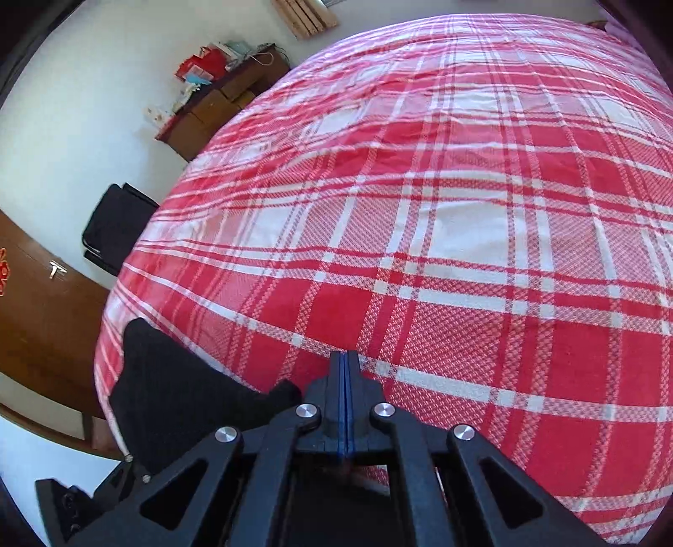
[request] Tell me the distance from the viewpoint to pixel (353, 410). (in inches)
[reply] Approximately 3.3 in
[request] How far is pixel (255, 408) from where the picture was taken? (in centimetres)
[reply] Approximately 11.9 cm
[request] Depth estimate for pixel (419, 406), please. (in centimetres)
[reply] Approximately 10.2 cm
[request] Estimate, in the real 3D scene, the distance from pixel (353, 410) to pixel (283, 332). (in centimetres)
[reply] Approximately 8.1 cm
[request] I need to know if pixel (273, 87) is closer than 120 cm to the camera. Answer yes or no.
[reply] Yes
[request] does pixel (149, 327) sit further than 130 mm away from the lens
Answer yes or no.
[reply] Yes
